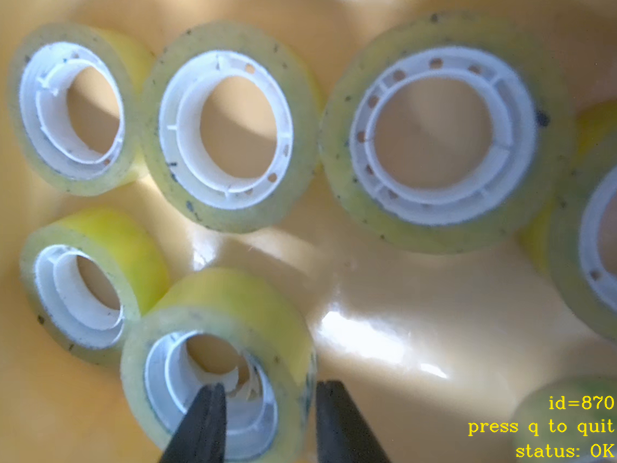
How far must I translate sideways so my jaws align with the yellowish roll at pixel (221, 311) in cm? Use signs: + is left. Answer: +1.0
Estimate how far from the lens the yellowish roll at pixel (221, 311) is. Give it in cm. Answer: 8.8
